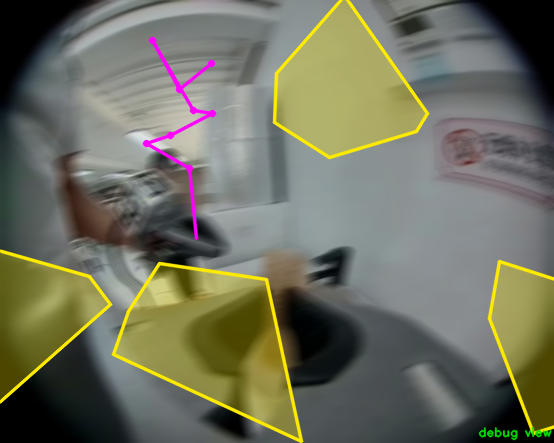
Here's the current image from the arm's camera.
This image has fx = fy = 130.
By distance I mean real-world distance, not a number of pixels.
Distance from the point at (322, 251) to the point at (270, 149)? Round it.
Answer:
roughly 0.57 meters
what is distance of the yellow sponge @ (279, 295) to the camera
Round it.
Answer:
roughly 0.10 meters
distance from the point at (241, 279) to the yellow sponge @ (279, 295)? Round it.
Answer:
roughly 0.45 meters
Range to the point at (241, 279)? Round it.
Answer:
roughly 0.49 meters
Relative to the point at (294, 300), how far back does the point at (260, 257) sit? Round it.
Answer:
roughly 0.58 meters
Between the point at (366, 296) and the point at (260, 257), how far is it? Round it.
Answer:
roughly 0.50 meters
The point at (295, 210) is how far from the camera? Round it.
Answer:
roughly 0.63 meters
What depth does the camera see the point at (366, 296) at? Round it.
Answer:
roughly 0.32 meters
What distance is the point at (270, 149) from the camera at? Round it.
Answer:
roughly 0.65 meters
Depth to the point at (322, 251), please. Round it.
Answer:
roughly 0.50 meters
